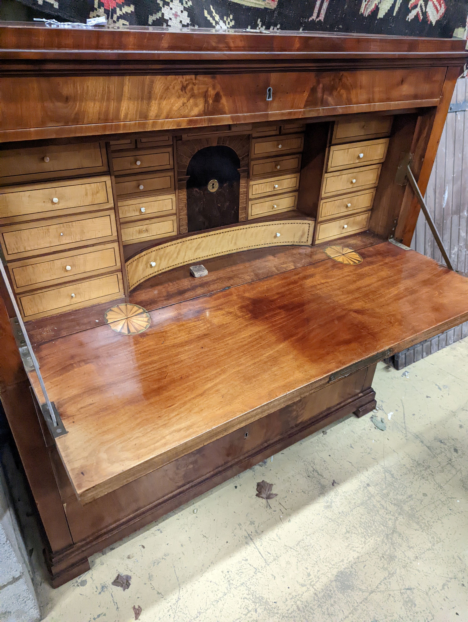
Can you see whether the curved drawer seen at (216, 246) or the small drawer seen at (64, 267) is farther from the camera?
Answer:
the curved drawer
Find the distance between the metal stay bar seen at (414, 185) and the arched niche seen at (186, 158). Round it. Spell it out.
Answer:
two feet
